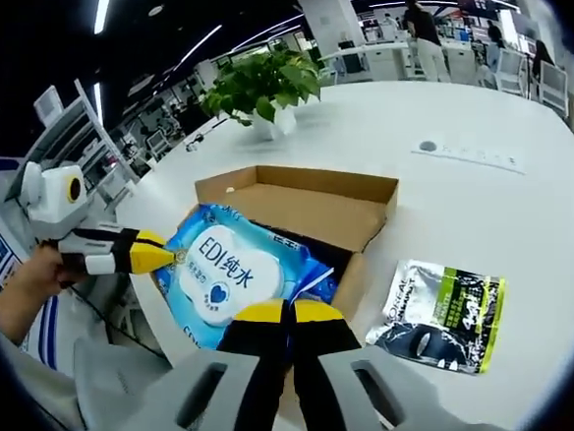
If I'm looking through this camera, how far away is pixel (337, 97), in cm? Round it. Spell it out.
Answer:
seventy-three centimetres
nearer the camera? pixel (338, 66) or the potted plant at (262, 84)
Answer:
the potted plant at (262, 84)
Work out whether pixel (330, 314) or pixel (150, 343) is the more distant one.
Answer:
pixel (150, 343)
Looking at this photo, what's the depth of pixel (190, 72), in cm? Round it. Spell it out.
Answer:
four hundred sixty-eight centimetres
